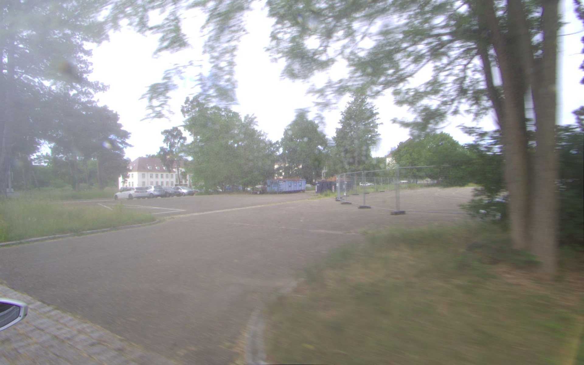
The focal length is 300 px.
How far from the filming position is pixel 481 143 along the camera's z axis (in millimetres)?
5770

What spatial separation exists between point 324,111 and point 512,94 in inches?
98.5

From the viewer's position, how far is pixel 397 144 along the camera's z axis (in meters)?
76.2

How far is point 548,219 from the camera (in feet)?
11.5

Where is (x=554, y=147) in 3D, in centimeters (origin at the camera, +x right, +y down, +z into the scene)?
(302, -45, 344)

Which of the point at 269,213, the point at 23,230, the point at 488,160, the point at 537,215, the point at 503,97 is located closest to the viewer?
the point at 537,215

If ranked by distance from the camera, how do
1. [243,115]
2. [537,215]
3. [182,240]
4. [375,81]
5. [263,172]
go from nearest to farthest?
[375,81] < [243,115] < [537,215] < [182,240] < [263,172]

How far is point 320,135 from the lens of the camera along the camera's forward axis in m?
4.37

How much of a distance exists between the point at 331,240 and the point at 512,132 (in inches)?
189

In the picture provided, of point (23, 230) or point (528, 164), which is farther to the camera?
point (23, 230)

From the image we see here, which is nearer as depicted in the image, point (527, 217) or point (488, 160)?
point (527, 217)

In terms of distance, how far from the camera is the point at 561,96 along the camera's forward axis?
3.39 m

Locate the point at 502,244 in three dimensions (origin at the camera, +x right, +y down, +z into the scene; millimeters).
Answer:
(2974, 770, 4239)

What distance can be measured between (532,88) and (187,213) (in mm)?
15500

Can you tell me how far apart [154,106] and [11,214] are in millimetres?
10371

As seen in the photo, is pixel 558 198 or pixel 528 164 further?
pixel 528 164

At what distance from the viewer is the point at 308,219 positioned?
12251mm

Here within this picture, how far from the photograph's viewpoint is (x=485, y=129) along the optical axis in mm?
5960

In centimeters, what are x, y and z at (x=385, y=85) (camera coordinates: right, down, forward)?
(60, -64, 193)

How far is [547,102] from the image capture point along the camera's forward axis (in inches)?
136

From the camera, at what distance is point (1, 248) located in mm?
7596

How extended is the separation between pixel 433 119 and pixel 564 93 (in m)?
4.69

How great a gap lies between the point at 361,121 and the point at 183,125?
249 centimetres
